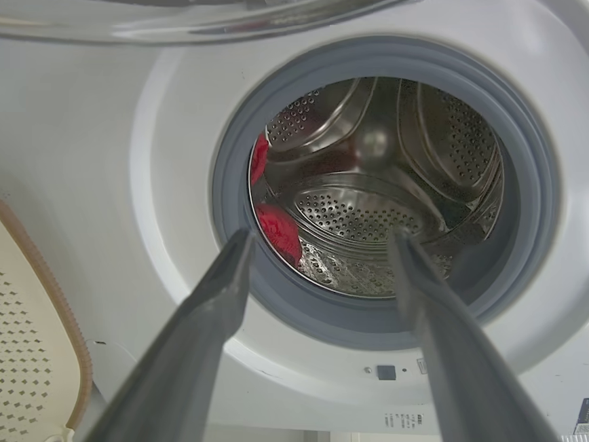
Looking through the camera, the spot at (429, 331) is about 7 centimeters away.
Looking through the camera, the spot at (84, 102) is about 34 centimeters away.
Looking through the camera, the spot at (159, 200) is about 39 centimeters away.
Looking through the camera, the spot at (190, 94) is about 33 centimeters away.
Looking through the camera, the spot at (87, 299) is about 46 centimeters away.
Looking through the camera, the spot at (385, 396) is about 42 centimeters away.
